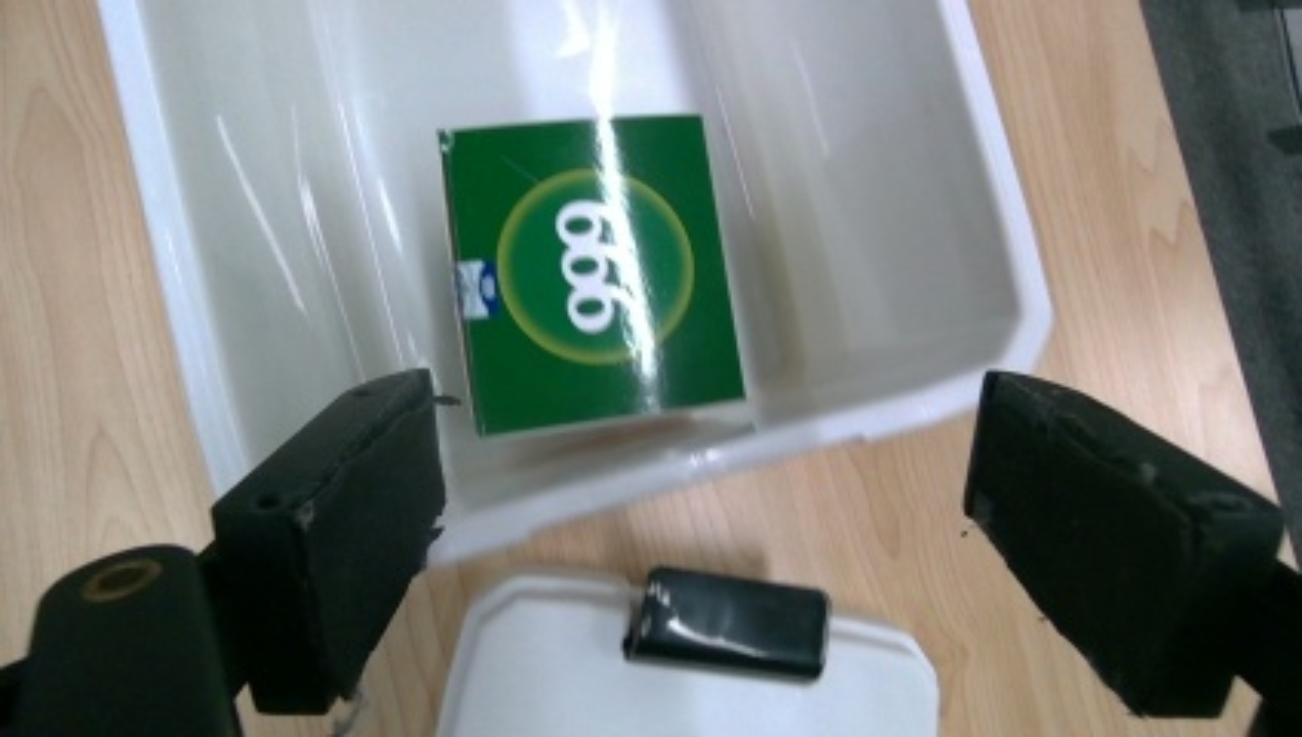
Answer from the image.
Operator: In terms of width, is the green box @ column 600, row 333 larger than 5 in? Reply YES or NO.
Robot: NO.
Operator: To drag the lid @ column 545, row 677 across to the green box @ column 600, row 333, does it go up or down in the image?
Robot: Up.
